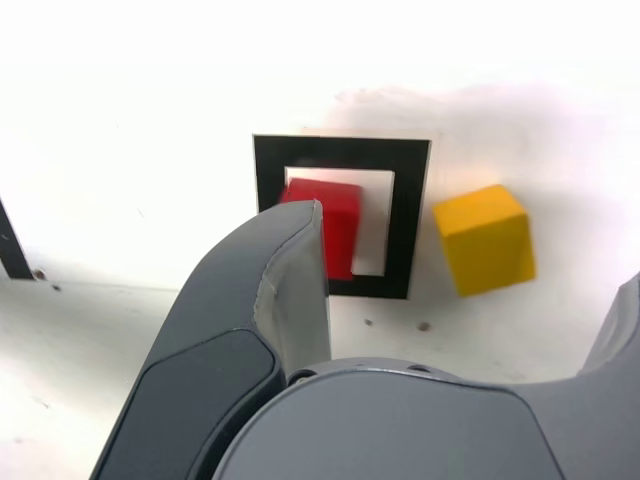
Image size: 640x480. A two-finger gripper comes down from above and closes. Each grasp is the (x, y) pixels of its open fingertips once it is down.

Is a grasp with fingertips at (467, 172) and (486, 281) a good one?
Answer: Yes

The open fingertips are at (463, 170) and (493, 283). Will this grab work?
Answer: Yes

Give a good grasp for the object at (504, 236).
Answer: [[419, 247], [532, 215]]

